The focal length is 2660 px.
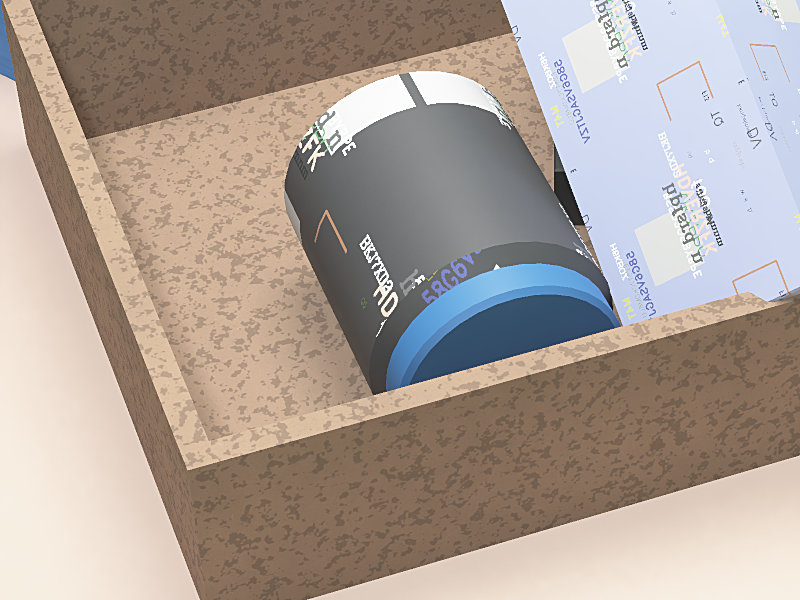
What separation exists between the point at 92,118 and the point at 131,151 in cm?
2.0

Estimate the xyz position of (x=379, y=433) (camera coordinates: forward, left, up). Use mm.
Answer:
(825, 6, -41)

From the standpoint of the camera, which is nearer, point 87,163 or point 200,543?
point 200,543

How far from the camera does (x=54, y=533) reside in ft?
2.93

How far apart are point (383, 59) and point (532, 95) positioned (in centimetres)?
6.3

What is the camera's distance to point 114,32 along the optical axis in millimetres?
1007

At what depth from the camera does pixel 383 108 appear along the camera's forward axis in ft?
2.98

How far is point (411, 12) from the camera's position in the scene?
1048 millimetres

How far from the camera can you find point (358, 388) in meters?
0.93

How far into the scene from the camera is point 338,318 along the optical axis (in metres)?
0.90

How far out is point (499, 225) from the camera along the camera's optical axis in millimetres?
861

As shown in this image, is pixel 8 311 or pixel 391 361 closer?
pixel 391 361

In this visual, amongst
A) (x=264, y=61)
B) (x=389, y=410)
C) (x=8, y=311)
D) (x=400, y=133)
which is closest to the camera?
(x=389, y=410)

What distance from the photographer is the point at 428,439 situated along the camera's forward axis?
2.739ft

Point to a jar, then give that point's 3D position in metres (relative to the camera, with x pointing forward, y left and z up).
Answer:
[438, 232], at (0.862, -0.012, 0.022)

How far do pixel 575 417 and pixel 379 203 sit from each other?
99mm

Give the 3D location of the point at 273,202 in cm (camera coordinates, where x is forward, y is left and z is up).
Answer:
(100.4, 4.8, 3.7)

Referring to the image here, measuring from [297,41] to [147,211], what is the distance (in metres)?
0.09
